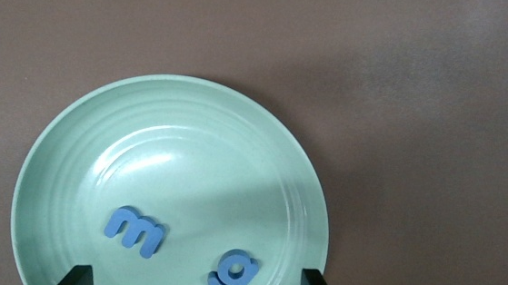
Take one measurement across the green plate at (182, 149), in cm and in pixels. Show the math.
Real span: about 19.7 cm
Opposite edges: (12, 221), (326, 221)
Span in pixels = 326 - 12 = 314 px
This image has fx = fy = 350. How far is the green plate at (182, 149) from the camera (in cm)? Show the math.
Distance from the camera = focal length * real span / span in pixels = 350 * 19.7 / 314 = 22.0 cm
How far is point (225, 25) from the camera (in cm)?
23.0
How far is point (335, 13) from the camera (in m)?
0.23
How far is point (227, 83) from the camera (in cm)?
23.4
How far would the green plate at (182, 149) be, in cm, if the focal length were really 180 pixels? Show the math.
Distance from the camera = focal length * real span / span in pixels = 180 * 19.7 / 314 = 11.3 cm
